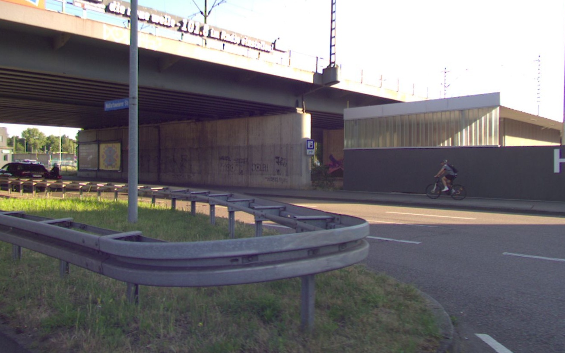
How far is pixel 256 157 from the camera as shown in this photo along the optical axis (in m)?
29.2

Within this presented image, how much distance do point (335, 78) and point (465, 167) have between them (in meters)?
9.45

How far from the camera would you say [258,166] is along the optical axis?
29.0 m

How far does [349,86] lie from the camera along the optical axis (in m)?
28.7

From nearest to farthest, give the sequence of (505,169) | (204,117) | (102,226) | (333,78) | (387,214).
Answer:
(102,226), (387,214), (505,169), (333,78), (204,117)

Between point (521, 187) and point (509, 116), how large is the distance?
7.00 m

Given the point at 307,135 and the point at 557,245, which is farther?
the point at 307,135

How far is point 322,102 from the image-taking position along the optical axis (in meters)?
30.1

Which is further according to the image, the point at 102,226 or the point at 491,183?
the point at 491,183

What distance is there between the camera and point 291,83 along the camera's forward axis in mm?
26919

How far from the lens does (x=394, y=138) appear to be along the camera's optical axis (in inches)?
958

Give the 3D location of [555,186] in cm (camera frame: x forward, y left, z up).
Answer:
(2001, -1188, -41)

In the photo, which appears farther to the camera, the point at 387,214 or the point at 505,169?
the point at 505,169

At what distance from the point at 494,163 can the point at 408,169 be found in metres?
4.10

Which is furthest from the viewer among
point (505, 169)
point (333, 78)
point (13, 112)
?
point (13, 112)

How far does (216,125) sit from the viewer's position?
3129 centimetres

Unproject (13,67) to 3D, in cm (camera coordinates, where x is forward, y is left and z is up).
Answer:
(1593, 1056, 416)

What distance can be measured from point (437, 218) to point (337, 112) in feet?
58.8

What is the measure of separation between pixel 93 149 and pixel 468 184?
33574 millimetres

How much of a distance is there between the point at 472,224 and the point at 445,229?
156cm

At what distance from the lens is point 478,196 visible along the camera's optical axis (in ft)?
66.1

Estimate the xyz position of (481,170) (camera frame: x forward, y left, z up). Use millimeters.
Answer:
(21732, -9531, 281)

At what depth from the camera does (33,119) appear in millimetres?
33866
